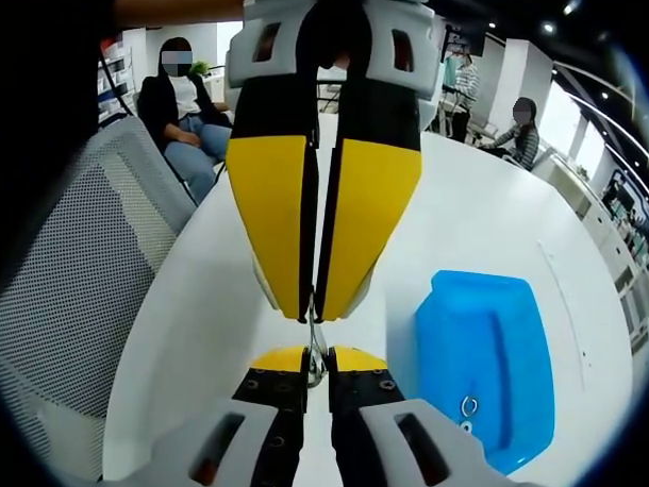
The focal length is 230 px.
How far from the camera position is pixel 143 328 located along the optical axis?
145 millimetres

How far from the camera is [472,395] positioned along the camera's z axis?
12.8cm

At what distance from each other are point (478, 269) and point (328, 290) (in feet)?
0.839

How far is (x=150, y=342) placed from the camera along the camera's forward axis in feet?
0.453

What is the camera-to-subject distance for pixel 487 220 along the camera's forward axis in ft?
0.989

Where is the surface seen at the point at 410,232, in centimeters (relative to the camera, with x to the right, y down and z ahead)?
(10.4, -1.4, 26.0)

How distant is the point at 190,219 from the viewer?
245 millimetres

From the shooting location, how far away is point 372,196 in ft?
0.170

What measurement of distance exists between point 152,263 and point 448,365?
30.9 cm

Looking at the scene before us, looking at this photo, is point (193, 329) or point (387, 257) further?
point (387, 257)

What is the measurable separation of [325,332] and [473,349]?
143mm

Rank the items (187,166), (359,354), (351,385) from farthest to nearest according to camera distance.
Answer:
(187,166) → (359,354) → (351,385)

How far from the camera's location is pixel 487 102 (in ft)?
8.403

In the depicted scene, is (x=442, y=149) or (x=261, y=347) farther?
(x=442, y=149)

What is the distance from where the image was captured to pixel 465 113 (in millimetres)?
1652

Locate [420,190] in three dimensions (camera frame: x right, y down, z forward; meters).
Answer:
(0.155, -0.085, 0.331)

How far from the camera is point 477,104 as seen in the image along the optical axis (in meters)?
2.649

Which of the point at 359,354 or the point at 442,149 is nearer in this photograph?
the point at 359,354

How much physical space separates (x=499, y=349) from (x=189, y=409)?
28.0cm

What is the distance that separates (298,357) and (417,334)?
12.2 centimetres

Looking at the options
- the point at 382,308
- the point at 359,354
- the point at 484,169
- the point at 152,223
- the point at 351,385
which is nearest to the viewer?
the point at 351,385

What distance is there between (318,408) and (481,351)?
156 millimetres

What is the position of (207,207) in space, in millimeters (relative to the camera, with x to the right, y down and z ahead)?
(-152, -47, 262)
